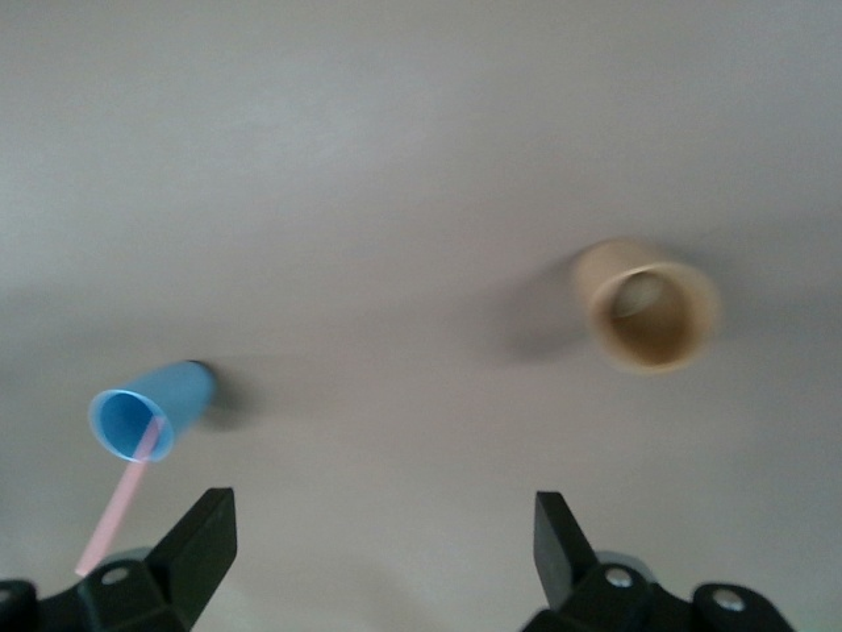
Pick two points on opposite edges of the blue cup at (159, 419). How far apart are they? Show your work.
True size ~ 7.8 cm
Opposite edges: (142, 377), (171, 448)
Size in the image = sqrt((171 - 142)**2 + (448 - 377)**2) = 77 px
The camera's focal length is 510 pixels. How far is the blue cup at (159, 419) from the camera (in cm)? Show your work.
Distance from the camera = focal length * true size / size in the image = 510 * 7.8 / 77 = 51.7 cm
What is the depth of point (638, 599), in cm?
9.8
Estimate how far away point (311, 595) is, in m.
0.66
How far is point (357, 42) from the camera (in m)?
0.45
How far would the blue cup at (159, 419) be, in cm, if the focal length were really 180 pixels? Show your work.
Distance from the camera = focal length * true size / size in the image = 180 * 7.8 / 77 = 18.2 cm
